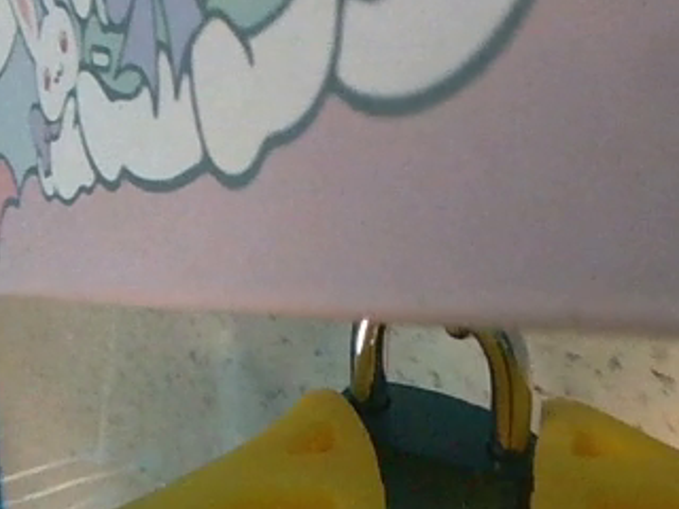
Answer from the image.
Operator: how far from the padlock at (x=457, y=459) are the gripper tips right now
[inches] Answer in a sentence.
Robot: From the fingertips, the distance to the padlock at (x=457, y=459) comes to 0.4 in.
